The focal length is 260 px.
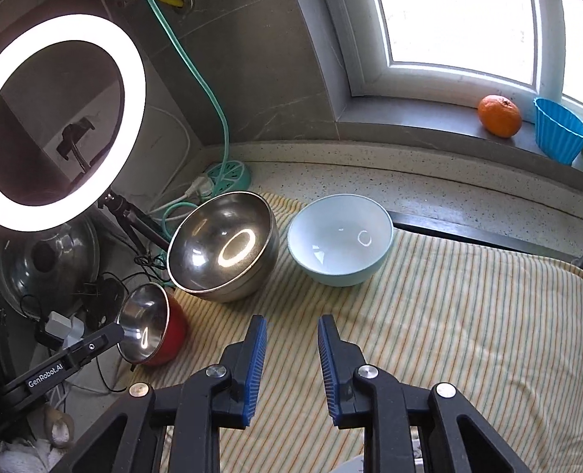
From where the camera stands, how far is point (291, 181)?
47.2cm

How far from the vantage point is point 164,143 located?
50.1 cm

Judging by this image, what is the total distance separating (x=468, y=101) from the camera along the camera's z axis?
33.4cm

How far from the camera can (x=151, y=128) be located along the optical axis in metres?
0.463

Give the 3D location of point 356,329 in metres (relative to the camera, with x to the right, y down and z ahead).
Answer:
(0.067, 0.094, 0.246)

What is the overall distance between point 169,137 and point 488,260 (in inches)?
24.53

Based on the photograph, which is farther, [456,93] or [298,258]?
[456,93]

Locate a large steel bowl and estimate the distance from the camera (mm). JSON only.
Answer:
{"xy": [223, 246], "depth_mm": 329}

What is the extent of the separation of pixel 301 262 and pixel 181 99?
0.482 m

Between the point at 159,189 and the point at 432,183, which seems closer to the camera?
the point at 432,183

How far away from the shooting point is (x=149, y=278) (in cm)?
43.9

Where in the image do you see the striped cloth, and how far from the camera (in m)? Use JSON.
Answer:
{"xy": [437, 321], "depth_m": 0.223}

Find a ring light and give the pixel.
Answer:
[52,120]

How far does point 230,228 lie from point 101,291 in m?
0.384

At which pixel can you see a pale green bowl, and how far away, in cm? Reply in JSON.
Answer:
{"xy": [341, 246], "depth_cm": 28.9}

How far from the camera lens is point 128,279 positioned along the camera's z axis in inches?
18.06

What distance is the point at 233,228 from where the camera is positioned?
0.330 m

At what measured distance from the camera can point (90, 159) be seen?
0.255 m

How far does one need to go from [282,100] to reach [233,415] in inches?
17.82

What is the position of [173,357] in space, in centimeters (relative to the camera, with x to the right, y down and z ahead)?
(-15.4, 15.5, 28.4)

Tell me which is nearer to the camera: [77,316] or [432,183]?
[432,183]
